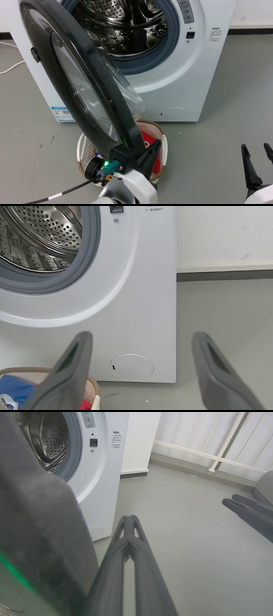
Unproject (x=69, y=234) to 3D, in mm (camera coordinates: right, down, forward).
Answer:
(-227, -246, 864)

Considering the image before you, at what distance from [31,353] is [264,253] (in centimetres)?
94.6

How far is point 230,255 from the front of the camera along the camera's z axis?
1.06 metres

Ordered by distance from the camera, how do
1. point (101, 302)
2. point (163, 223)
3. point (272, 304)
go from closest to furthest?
1. point (163, 223)
2. point (101, 302)
3. point (272, 304)

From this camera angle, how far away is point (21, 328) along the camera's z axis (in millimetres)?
601

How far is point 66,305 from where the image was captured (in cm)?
56.4

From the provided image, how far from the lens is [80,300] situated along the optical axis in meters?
0.55

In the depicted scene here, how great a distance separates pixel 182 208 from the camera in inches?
38.28

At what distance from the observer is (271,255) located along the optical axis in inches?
40.92

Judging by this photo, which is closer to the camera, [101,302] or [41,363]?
[101,302]

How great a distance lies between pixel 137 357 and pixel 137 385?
0.13 metres

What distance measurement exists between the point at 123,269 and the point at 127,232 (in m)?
0.07

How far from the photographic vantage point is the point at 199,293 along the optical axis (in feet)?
3.48

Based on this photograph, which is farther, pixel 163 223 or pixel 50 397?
pixel 163 223

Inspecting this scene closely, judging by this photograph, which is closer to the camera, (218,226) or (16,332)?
(16,332)

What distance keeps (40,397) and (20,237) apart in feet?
2.80

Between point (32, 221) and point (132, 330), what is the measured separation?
54.9 centimetres

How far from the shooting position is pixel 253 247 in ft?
3.38

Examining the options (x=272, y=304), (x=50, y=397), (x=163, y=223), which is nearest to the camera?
(x=50, y=397)

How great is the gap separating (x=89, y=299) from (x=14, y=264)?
0.733ft

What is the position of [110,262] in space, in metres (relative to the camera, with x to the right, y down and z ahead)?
(-0.051, -0.087, 0.492)

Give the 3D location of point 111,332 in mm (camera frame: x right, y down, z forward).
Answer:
(-57, 57, 578)

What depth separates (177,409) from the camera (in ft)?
2.08
